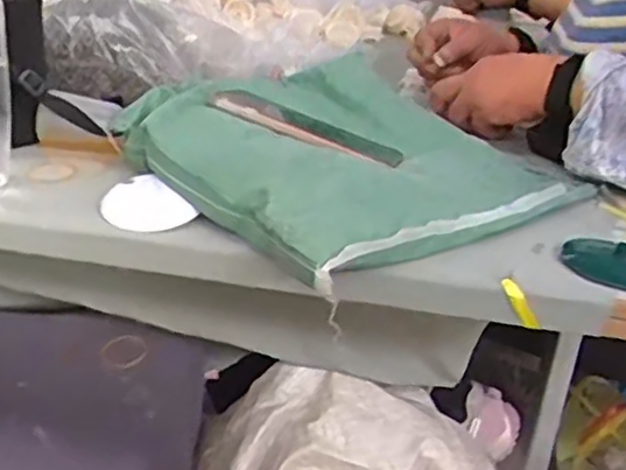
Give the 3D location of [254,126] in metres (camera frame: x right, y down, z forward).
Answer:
(-0.047, -0.087, 0.603)

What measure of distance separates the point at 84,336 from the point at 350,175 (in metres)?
0.325

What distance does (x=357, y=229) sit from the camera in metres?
0.485

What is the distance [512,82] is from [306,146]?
0.300 meters

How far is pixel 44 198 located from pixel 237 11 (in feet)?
2.288

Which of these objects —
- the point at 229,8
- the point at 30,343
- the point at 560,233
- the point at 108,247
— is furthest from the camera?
the point at 229,8

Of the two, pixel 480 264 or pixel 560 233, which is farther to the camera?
pixel 560 233

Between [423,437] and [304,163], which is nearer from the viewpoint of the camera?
[304,163]

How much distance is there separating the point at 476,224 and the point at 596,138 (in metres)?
0.197

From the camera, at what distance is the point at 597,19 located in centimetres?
76.0

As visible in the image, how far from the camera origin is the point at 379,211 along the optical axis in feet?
1.641

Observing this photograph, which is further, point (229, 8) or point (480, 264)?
point (229, 8)

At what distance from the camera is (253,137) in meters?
0.584

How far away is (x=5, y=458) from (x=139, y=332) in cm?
18.0

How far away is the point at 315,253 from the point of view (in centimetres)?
45.9

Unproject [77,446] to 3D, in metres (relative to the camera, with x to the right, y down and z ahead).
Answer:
(-0.185, 0.166, 0.579)

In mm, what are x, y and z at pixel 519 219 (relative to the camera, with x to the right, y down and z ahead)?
(158, -12, 586)

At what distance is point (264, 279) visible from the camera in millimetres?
516

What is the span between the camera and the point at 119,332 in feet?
2.307

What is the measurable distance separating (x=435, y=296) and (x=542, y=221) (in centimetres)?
14.1

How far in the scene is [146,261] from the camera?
524 mm

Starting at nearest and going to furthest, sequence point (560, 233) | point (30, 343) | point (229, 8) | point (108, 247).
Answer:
point (108, 247)
point (560, 233)
point (30, 343)
point (229, 8)

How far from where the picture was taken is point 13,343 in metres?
0.697
